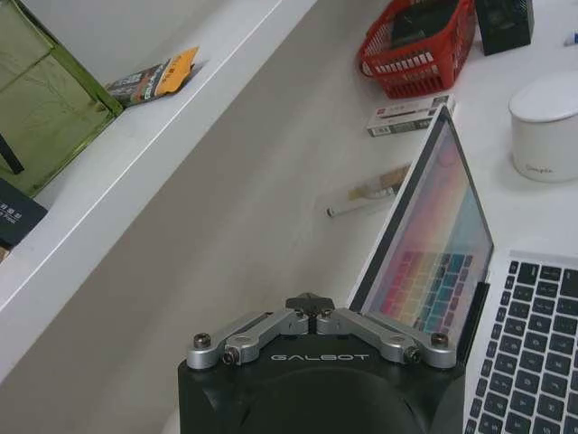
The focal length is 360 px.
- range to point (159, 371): 42.9 cm
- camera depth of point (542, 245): 38.3 cm
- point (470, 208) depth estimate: 33.6 cm
